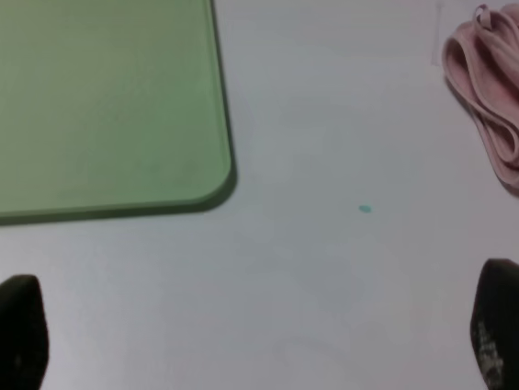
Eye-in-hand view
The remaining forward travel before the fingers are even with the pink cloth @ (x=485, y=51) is 35.3 centimeters.
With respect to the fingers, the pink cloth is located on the right.
